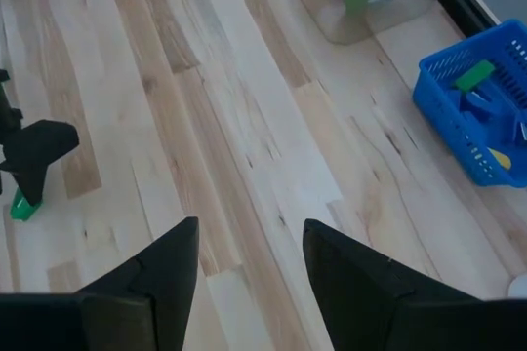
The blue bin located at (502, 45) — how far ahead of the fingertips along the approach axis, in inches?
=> 10.7 inches
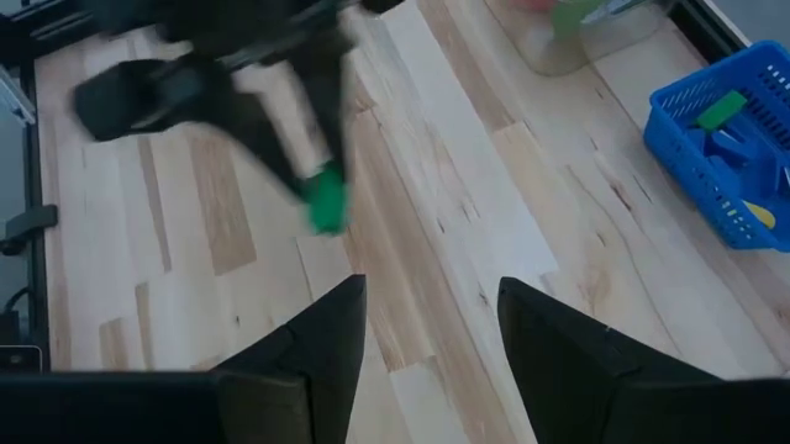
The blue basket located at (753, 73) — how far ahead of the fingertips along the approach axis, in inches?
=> 10.7 inches
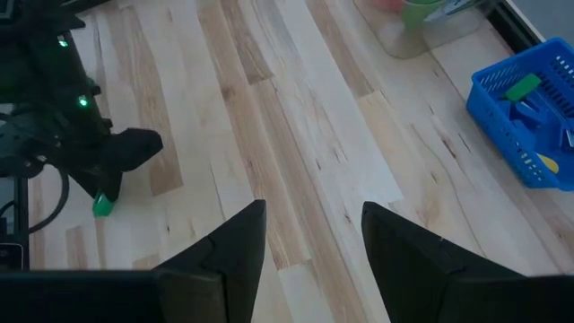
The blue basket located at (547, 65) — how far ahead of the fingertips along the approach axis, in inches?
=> 10.7 inches
